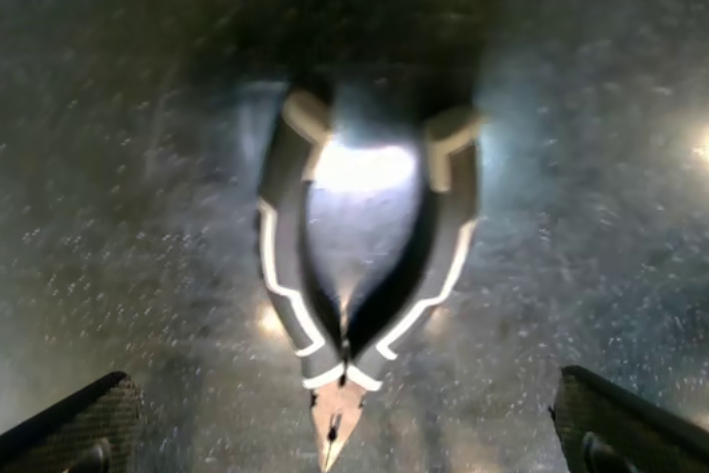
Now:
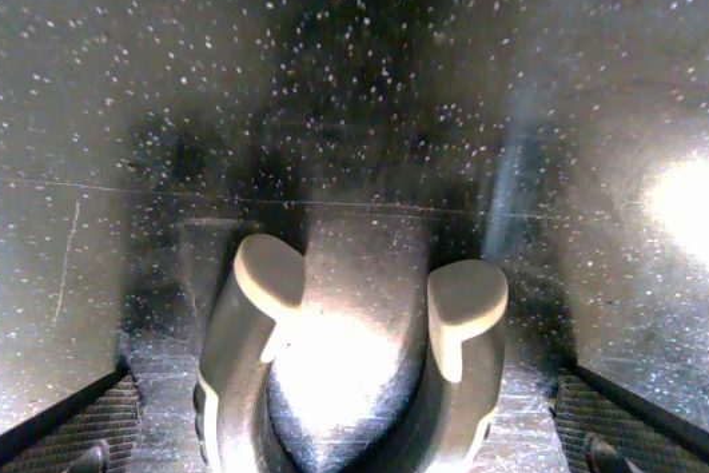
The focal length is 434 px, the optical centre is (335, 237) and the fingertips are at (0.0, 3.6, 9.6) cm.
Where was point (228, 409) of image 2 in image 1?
[283, 221]
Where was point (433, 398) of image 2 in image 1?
[430, 219]
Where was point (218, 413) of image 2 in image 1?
[276, 226]
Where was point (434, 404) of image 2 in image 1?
[431, 222]
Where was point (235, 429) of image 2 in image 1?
[286, 242]
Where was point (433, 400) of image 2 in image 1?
[430, 220]
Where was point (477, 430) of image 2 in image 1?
[461, 236]
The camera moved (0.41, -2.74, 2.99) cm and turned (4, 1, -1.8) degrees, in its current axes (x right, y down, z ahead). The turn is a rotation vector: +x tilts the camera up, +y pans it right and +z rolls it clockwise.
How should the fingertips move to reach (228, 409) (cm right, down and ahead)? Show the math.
In image 1: (283, 221)
Lens distortion: small
With the camera's turn undone = (283, 221) rotated by (-4, -1, 1.8) degrees = (275, 250)
Shift in y = 250 − 409 = -159 px
Pixels from centre = 250 − 237 = 13 px
Depth = (focal length × move down − pixels from centre × move ahead) / shift = (434 × (-2.74) − 13 × 2.99) / (-159) = (-1189.16 − 38.87) / (-159) = -1228.03 / (-159) = 7.7 cm
Right of the camera = (x − centre x) × depth / focal length = (228 − 335) × 7.7 / 434 = -1.9 cm
Down from the camera = (y − centre y) × depth / focal length = (409 − 237) × 7.7 / 434 = 3.1 cm
From the fingertips = (right, down, depth) − fingertips = (-1.9, 3.1, 7.7) − (0.0, 3.6, 9.6) = (-1.9, -0.5, -1.9) cm
Between the fingers? maybe
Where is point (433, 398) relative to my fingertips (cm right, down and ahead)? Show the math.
In image 1: (430, 219)
Lens distortion: small
With the camera's turn undone = (430, 219) rotated by (-4, -1, 1.8) degrees = (422, 252)
Shift in y = 252 − 398 = -146 px
Pixels from centre = 252 − 237 = 15 px
Depth = (focal length × move down − pixels from centre × move ahead) / shift = (434 × (-2.74) − 15 × 2.99) / (-146) = (-1189.16 − 44.85) / (-146) = -1234.01 / (-146) = 8.5 cm
Right of the camera = (x − centre x) × depth / focal length = (433 − 335) × 8.5 / 434 = 1.9 cm
Down from the camera = (y − centre y) × depth / focal length = (398 − 237) × 8.5 / 434 = 3.2 cm
From the fingertips = (right, down, depth) − fingertips = (1.9, 3.2, 8.5) − (0.0, 3.6, 9.6) = (1.9, -0.4, -1.1) cm
Between the fingers? yes
